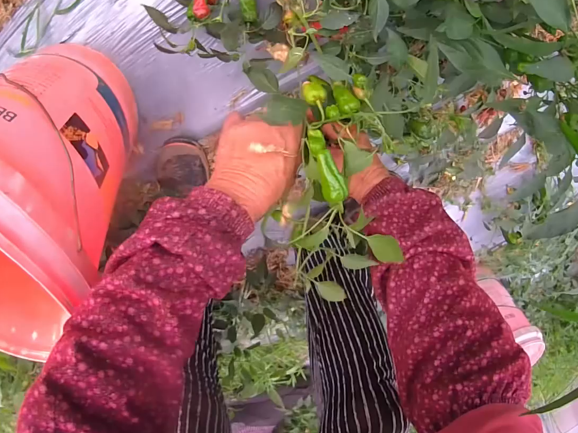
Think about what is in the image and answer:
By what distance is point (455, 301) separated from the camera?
254 mm

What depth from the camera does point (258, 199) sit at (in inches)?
10.87

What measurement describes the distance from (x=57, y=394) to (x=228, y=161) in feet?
0.757

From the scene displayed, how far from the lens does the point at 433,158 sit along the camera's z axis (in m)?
0.595

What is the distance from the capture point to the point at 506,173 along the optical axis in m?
0.655

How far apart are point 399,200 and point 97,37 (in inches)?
18.61

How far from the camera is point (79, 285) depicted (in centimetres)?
22.4

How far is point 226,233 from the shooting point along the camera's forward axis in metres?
0.244

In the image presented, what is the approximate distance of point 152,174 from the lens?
0.577 m

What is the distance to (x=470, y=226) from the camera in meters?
0.735

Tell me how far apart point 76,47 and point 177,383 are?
0.469m

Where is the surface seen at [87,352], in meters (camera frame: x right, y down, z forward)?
(-0.121, 0.086, 0.160)

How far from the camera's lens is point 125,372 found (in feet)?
0.564

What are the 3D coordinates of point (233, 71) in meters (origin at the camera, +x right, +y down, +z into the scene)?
(-0.084, -0.220, 0.459)

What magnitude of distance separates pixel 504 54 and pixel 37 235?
0.541 metres

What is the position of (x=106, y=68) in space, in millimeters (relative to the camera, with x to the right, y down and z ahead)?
(-265, -212, 387)
